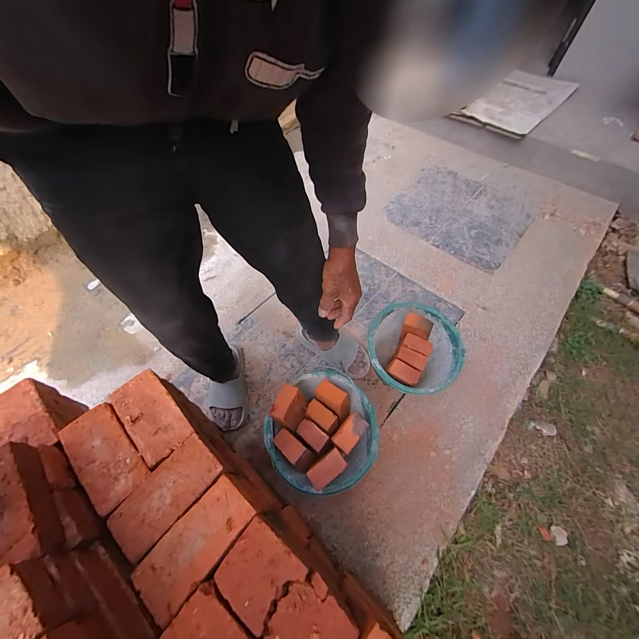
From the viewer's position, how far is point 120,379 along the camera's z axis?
0.906 meters

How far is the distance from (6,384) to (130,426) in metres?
0.812

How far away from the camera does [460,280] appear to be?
1107mm

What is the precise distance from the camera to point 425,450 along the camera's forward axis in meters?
0.799

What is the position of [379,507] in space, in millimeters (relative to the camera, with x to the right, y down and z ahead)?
(157, 490, 730)

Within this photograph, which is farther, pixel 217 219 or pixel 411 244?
pixel 411 244

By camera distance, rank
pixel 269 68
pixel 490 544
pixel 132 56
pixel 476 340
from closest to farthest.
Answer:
pixel 132 56, pixel 269 68, pixel 490 544, pixel 476 340

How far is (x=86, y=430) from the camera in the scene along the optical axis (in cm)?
45.8

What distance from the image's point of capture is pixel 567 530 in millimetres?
738

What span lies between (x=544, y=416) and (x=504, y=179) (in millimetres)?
1174

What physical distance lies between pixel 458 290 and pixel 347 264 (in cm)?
79.3

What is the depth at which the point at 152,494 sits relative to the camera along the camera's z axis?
419mm

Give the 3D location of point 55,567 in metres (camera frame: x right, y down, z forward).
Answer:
(-0.297, 0.280, 0.316)

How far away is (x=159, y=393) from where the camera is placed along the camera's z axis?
1.622 ft

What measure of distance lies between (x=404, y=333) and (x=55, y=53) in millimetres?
794

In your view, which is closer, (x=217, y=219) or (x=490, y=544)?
(x=217, y=219)

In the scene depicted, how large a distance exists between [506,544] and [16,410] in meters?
1.125

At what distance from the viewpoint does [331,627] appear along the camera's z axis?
31.5 cm

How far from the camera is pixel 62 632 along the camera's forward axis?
0.875 ft

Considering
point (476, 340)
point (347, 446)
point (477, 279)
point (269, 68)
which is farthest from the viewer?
point (477, 279)

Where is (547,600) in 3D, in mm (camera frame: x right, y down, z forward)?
(545, 671, 670)

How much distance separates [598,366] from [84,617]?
55.23 inches

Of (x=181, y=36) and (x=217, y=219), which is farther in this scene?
(x=217, y=219)
